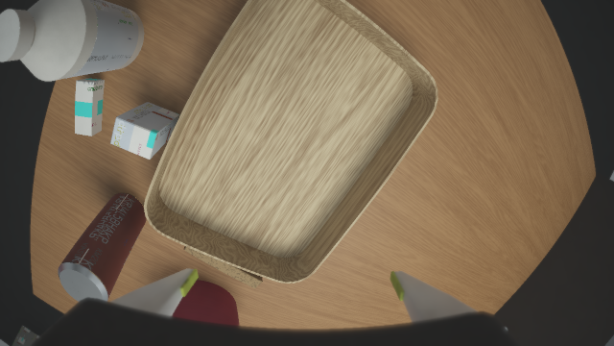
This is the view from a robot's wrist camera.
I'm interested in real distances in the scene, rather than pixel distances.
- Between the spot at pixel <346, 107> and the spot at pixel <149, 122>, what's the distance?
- Roughly 19 centimetres
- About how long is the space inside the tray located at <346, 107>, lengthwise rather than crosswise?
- Roughly 27 centimetres
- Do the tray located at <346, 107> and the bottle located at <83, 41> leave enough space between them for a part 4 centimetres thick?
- Yes
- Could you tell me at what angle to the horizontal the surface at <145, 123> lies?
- Roughly 89 deg
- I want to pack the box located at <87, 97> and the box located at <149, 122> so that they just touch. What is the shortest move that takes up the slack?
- Roughly 5 centimetres
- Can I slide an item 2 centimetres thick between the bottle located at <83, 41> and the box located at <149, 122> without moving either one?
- Yes
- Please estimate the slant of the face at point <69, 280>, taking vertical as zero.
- Roughly 90 deg
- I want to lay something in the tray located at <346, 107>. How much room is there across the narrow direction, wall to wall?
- Roughly 20 centimetres
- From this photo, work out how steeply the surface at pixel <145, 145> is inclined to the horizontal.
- Roughly 0 deg
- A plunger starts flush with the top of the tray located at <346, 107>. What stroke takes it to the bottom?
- Roughly 5 centimetres
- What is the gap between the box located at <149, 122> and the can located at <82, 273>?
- Roughly 9 centimetres
